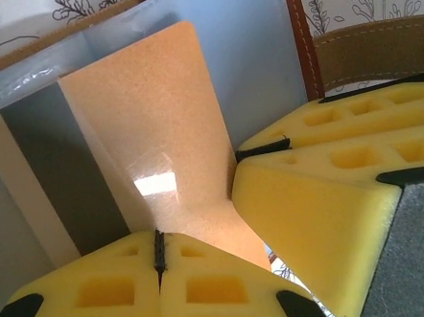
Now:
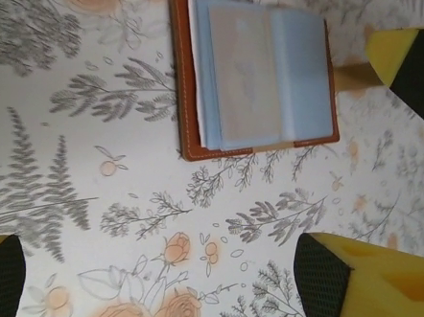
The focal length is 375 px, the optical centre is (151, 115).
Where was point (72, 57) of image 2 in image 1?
out of view
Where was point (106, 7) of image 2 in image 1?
out of view
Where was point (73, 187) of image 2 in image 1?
out of view
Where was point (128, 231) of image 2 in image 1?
out of view
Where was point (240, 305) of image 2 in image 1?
out of view
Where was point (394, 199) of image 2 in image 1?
out of view
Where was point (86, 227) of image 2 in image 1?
out of view
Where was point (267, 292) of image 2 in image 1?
out of view
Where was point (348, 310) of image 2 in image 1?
on the gripper
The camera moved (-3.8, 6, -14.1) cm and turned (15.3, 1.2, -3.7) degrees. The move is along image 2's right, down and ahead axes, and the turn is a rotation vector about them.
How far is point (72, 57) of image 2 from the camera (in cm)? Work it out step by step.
Match in image 1: out of view, so can't triangulate
Depth: about 19.3 cm
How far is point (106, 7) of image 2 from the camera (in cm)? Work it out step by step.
Match in image 1: out of view, so can't triangulate
Depth: about 20.6 cm
